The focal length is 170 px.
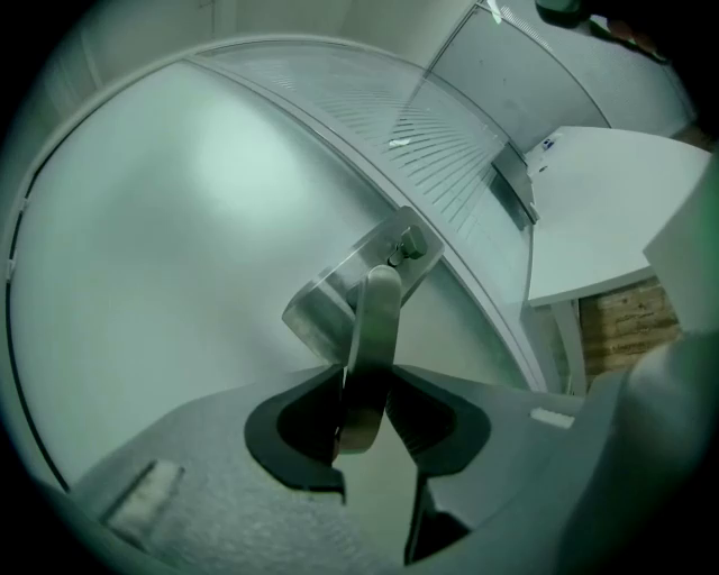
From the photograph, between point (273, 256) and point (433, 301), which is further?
point (433, 301)

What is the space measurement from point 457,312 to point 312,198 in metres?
0.250

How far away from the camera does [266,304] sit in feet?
0.467

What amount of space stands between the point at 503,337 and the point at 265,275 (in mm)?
340

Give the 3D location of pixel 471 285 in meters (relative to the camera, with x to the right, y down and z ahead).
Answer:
(0.153, 0.002, 0.212)

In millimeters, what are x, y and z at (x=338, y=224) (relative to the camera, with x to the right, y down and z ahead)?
(-26, -70, 189)

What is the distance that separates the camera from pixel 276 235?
0.161m

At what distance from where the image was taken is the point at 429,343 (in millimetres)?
200

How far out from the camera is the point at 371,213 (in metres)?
0.208

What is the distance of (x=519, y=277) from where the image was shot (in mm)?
331

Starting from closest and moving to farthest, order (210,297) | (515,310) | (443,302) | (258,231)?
(210,297), (258,231), (443,302), (515,310)

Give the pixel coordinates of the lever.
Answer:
[376, 327]

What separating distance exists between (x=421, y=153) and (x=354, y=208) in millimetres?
256

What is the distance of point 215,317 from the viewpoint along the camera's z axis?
0.122m

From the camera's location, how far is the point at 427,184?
0.274 meters

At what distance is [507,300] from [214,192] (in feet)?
1.676

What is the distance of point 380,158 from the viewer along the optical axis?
0.684 ft

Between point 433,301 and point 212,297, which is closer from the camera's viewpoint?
point 212,297
